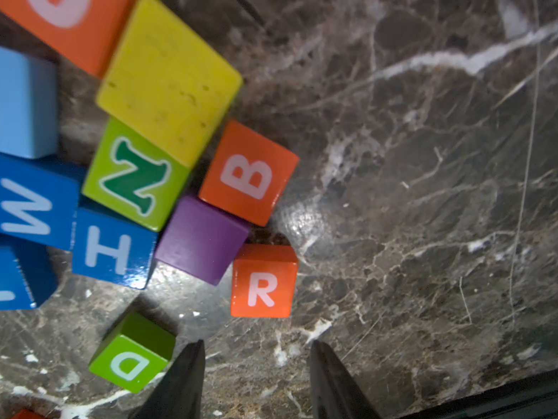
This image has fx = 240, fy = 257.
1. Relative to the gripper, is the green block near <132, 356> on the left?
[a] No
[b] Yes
[b]
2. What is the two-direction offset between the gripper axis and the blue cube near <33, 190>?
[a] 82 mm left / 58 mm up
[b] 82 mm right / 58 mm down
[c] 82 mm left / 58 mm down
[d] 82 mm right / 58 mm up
[a]
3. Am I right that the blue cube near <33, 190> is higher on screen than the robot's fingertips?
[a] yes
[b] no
[a]
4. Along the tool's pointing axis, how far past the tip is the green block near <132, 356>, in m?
0.015 m
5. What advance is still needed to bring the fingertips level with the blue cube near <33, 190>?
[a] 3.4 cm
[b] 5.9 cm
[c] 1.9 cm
[c]
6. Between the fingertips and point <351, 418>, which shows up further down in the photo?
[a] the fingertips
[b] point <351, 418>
[b]
